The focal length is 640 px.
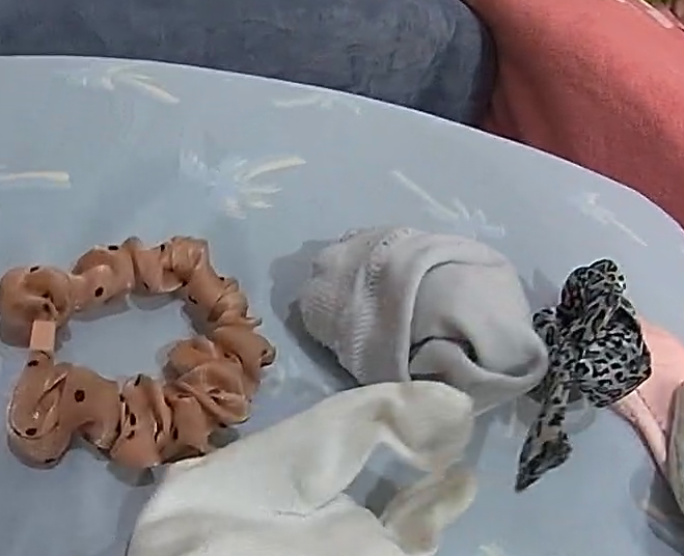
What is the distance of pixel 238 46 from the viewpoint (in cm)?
45.8

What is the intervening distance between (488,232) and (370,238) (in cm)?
10.6

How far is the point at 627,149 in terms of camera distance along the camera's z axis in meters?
0.495

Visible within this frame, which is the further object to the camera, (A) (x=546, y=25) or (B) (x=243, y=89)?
(A) (x=546, y=25)

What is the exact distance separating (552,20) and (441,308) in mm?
493

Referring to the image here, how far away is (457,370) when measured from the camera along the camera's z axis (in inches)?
6.10

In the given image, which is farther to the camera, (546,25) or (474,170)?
(546,25)

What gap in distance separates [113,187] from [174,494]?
0.125 meters

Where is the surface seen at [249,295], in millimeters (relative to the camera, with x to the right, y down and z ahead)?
(-28, 5, 193)

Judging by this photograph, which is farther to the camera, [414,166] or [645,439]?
[414,166]

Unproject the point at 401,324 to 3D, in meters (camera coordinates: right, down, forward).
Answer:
(0.015, 0.011, 0.161)

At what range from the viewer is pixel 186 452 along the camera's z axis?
0.140m

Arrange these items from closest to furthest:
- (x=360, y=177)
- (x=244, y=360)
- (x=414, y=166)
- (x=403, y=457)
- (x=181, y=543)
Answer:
(x=181, y=543) < (x=403, y=457) < (x=244, y=360) < (x=360, y=177) < (x=414, y=166)

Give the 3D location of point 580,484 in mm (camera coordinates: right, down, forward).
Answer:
(80, 61, 190)

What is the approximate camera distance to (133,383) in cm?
14.6

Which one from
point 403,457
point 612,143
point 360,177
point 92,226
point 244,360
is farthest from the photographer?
point 612,143

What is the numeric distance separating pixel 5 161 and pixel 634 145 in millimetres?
467

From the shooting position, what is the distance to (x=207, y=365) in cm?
15.2

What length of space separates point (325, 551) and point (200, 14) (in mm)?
408

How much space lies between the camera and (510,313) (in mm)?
161

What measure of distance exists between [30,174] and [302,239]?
9.8 centimetres

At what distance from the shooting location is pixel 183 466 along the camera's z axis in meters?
0.129

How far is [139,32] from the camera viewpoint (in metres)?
0.403
